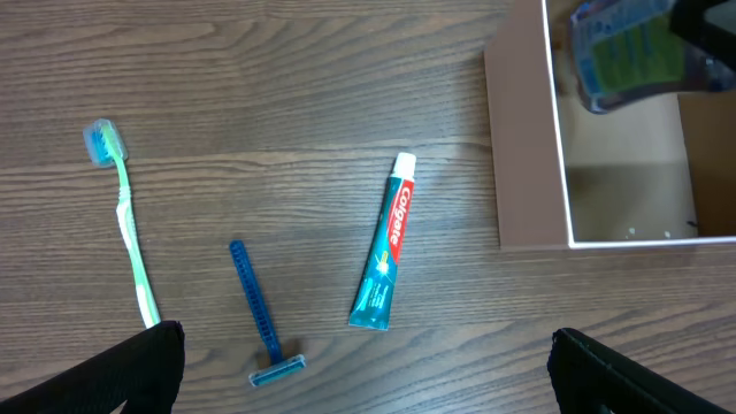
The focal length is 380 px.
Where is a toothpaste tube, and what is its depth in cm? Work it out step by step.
Position in the image: (372, 306)
Opposite edges: (368, 327), (400, 153)
Apparent span = sqrt((400 - 368)^2 + (327 - 153)^2) = 177 px
Actual span ≈ 14.4 cm
Depth = focal length * actual span / apparent span = 380 * 14.4 / 177 = 30.9 cm
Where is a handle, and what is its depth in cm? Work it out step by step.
Position in the image: (238, 253)
Opposite edges: (234, 240), (277, 361)
Apparent span = sqrt((277 - 234)^2 + (361 - 240)^2) = 128 px
Actual span ≈ 10.4 cm
Depth = focal length * actual span / apparent span = 380 * 10.4 / 128 = 30.9 cm
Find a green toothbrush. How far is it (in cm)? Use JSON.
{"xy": [106, 148], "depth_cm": 30.3}
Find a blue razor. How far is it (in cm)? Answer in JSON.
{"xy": [284, 367], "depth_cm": 28.5}
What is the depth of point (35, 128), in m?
0.315
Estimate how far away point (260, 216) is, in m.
0.316
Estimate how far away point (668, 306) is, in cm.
32.5
